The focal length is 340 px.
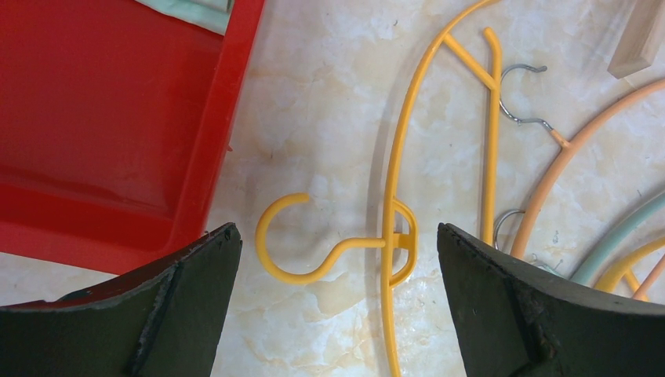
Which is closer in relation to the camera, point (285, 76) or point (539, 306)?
point (539, 306)

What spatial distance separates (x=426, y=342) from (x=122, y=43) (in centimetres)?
30.4

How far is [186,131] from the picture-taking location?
23.0 cm

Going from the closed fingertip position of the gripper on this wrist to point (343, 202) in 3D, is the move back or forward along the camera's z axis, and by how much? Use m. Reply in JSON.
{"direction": "forward", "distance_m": 0.101}

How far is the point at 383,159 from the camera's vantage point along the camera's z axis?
0.840 ft

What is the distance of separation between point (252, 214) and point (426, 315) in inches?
5.96

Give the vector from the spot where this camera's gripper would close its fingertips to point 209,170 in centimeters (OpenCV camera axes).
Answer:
(-6.2, -2.8, 1.4)

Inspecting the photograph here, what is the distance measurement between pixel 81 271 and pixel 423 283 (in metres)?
0.24

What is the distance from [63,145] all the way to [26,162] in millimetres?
24

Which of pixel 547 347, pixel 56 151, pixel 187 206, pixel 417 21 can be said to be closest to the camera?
pixel 547 347

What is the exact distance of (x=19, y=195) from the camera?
0.632 ft

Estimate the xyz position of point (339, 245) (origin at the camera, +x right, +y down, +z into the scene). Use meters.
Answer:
(0.001, 0.038, 0.227)

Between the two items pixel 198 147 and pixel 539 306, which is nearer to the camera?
pixel 539 306

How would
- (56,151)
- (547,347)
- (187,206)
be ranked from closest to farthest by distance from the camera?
(547,347)
(187,206)
(56,151)

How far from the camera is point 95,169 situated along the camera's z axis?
220 mm

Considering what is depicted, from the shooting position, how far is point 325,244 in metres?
0.25

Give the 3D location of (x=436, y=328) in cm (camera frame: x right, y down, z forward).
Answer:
(7.6, 10.8, 25.9)

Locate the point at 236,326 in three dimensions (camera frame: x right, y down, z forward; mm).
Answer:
(-71, 96, 236)

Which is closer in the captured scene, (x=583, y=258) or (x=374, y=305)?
(x=374, y=305)

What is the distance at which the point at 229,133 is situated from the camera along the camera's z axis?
0.557 ft

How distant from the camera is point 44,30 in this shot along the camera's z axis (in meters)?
0.22

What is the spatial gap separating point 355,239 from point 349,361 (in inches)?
3.72

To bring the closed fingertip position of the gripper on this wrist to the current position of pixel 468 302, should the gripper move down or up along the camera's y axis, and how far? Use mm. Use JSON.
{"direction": "down", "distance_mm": 19}

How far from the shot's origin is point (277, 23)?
0.25m

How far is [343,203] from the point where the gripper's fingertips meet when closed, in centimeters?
10.2

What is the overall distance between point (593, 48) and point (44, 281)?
0.45m

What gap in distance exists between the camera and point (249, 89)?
0.24 metres
